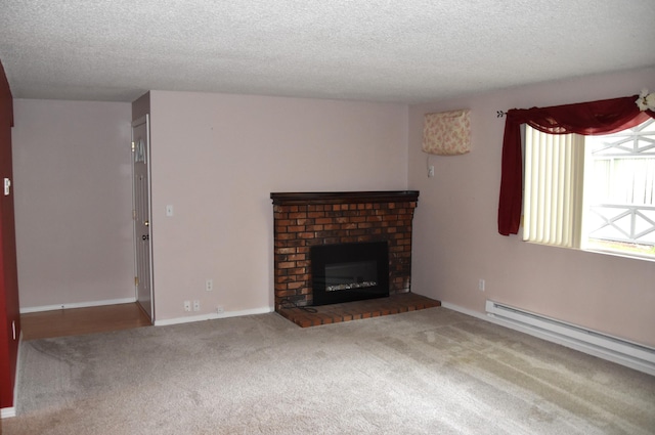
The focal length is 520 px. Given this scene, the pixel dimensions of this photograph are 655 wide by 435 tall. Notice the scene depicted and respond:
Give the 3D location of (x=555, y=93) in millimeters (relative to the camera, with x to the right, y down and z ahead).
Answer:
(1937, -1053, 4445)

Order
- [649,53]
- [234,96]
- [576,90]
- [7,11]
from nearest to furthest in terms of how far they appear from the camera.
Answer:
[7,11] < [649,53] < [576,90] < [234,96]

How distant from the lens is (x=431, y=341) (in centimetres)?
458

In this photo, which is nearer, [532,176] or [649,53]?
[649,53]

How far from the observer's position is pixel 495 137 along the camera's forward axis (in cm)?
503

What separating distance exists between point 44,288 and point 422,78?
14.6 feet

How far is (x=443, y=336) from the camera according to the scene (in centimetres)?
472

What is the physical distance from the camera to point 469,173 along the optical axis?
17.6ft

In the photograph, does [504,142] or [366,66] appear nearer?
[366,66]

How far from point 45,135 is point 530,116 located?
4834 mm

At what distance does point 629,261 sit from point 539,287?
870mm

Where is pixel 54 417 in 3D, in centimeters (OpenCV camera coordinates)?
(-165, 121, 317)

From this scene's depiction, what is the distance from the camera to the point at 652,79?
12.3 ft

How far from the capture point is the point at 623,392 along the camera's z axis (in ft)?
11.5

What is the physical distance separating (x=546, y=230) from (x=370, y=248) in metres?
1.96

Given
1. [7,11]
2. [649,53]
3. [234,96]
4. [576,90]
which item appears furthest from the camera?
[234,96]

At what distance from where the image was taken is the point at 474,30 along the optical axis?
2758 mm

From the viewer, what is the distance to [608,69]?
12.7ft

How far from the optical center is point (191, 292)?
520 cm

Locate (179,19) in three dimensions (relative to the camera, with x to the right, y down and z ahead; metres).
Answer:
(-0.73, -0.97, 2.56)

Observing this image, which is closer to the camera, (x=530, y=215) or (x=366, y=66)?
(x=366, y=66)

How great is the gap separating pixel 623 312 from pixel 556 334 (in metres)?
0.65

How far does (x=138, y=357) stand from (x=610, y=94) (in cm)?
423
